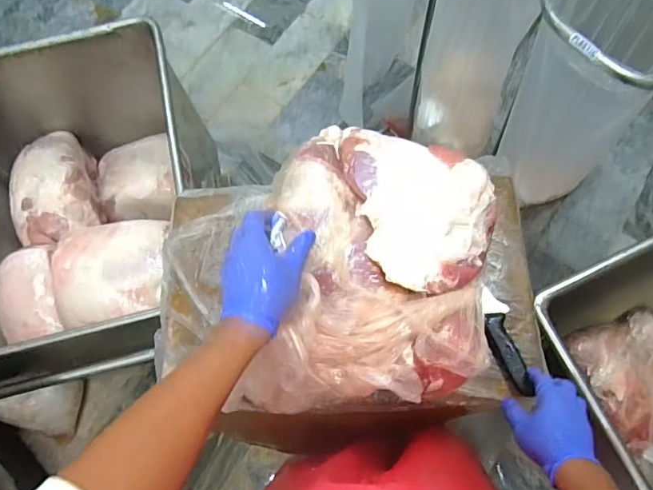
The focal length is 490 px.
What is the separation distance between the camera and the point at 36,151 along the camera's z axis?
126.1cm

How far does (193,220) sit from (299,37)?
4.008 ft

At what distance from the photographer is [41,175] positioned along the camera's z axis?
123.6 cm

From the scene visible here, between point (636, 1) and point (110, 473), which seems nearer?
point (110, 473)

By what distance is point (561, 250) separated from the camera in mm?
1457

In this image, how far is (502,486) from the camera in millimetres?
1247

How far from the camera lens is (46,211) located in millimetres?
1226

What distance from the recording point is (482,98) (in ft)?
4.143

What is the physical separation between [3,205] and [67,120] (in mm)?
270

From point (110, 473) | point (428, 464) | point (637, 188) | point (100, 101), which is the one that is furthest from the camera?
point (637, 188)

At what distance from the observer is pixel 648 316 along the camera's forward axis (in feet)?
3.319

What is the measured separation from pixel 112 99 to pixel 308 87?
2.304 ft

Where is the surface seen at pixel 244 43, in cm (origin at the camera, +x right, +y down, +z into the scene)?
(-28.8, -72.3, 184.2)

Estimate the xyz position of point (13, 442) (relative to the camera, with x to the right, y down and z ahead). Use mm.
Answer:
(-873, 557, 1396)

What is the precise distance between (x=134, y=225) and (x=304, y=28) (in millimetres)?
1104

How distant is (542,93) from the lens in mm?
1022

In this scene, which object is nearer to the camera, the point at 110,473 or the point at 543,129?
the point at 110,473

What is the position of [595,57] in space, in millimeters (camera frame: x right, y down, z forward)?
(436, -302, 777)

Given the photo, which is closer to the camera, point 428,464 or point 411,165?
point 428,464

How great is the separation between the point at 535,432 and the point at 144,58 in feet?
3.580

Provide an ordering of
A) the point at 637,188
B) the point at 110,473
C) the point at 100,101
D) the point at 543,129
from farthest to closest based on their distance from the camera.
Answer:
the point at 637,188, the point at 100,101, the point at 543,129, the point at 110,473

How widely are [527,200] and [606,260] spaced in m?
0.621

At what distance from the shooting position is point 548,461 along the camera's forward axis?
51.8 cm
